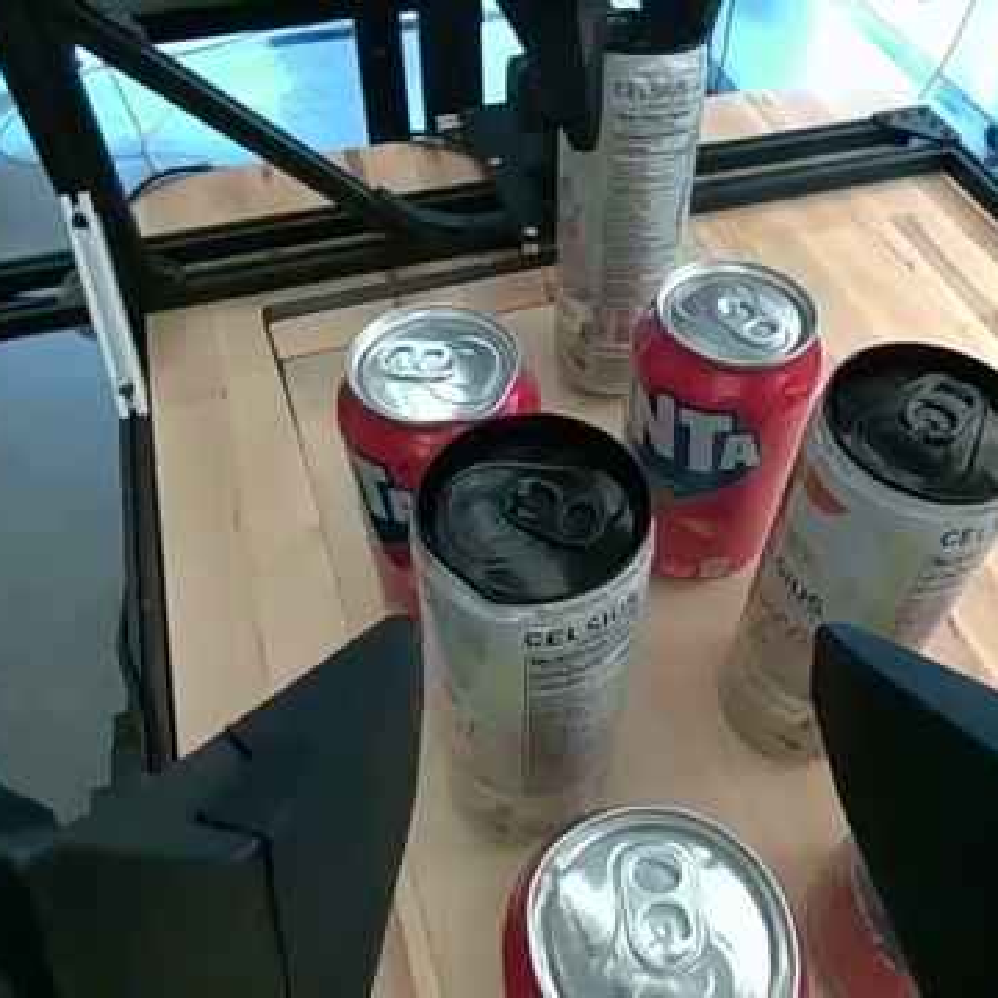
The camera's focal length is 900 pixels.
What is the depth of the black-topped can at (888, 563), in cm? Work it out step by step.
Real span: about 5.2 cm
Opposite edges: (779, 513), (958, 596)
Apparent span = sqrt((958 - 779)^2 + (596 - 513)^2) = 197 px
Depth = focal length * real span / apparent span = 900 * 5.2 / 197 = 23.8 cm
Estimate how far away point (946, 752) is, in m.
0.078
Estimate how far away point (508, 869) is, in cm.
30.5
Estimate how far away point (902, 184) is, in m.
0.837
